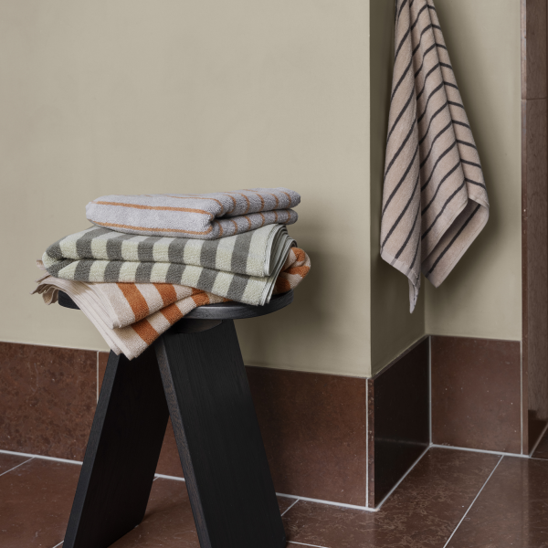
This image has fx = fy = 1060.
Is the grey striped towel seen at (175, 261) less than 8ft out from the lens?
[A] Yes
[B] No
A
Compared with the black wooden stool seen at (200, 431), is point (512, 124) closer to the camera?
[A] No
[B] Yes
A
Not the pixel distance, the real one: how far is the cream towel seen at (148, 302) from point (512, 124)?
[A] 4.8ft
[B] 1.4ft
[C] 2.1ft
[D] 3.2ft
D
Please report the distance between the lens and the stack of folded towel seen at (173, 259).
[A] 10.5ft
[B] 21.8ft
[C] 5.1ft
C
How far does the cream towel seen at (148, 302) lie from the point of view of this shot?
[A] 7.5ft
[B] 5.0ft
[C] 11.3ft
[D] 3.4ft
B
